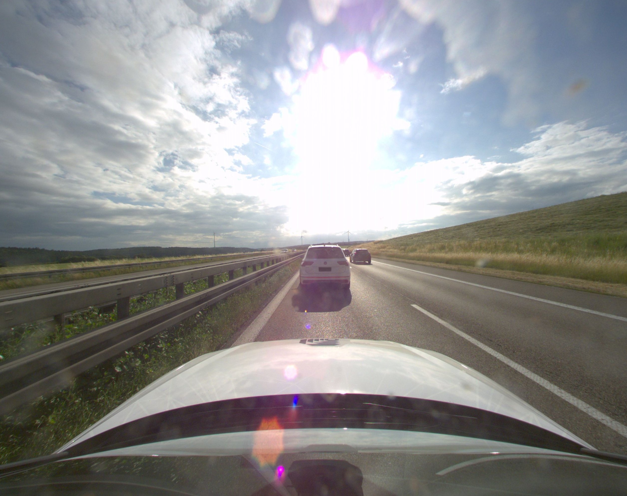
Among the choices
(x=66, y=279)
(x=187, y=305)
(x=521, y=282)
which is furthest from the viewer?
(x=66, y=279)

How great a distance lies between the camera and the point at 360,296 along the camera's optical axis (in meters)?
7.66

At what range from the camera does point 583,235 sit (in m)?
25.6

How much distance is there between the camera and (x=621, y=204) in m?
45.8

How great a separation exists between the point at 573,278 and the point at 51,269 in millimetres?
28629

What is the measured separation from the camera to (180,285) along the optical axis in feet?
14.7

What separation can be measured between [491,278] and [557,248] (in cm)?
1889

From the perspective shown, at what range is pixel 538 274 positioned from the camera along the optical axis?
1308 cm

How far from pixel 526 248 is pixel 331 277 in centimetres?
2827

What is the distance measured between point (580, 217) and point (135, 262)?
2828 inches

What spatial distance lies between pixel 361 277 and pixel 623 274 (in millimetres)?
11056

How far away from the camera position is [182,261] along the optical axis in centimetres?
2865

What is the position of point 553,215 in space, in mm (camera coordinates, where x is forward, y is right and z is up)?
(58188, 58434, 7884)

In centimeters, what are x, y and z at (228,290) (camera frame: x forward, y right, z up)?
(581, -204, -101)

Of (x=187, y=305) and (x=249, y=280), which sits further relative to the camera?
(x=249, y=280)

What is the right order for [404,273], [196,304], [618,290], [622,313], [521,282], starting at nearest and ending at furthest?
1. [196,304]
2. [622,313]
3. [618,290]
4. [521,282]
5. [404,273]

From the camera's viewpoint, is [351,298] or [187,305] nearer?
[187,305]

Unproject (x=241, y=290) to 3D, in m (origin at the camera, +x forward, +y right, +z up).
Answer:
(7.20, -2.15, -1.24)

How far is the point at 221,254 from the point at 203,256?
6.62 meters

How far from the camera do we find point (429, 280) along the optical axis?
36.3ft

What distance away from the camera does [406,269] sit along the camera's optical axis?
16.5 meters

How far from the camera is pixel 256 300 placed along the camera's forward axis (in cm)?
677
